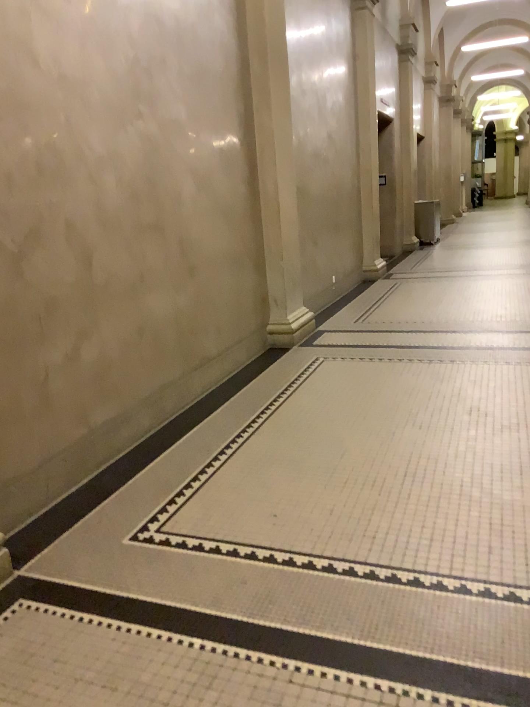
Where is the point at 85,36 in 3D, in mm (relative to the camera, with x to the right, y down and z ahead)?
(-941, -1634, 3094)

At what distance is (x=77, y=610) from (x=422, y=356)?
3576 mm

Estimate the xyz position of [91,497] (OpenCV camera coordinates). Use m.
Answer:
(-0.87, 0.76, 2.95)

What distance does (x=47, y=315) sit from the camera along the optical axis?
288 cm

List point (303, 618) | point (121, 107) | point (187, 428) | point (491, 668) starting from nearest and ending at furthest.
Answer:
point (491, 668), point (303, 618), point (121, 107), point (187, 428)

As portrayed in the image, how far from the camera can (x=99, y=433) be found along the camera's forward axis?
3281 millimetres

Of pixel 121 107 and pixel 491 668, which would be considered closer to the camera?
pixel 491 668

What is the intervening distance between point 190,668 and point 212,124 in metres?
3.83

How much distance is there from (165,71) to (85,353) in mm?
1982

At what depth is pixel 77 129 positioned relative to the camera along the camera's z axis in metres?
3.05

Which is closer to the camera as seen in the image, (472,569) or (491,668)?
(491,668)

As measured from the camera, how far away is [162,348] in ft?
12.8

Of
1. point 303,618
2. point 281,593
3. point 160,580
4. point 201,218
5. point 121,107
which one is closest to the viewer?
point 303,618

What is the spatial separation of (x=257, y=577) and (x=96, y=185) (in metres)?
2.20

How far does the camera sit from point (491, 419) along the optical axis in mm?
3484

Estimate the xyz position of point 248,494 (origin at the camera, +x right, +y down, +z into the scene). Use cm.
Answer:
(-7, 72, 284)

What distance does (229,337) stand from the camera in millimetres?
4844

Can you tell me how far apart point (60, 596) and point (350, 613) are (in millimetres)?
1077

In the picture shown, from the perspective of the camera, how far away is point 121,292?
3447mm

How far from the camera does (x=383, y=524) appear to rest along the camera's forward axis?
248 centimetres

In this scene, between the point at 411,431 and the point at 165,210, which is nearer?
the point at 411,431

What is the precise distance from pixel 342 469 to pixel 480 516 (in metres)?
0.74

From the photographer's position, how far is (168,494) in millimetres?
2912
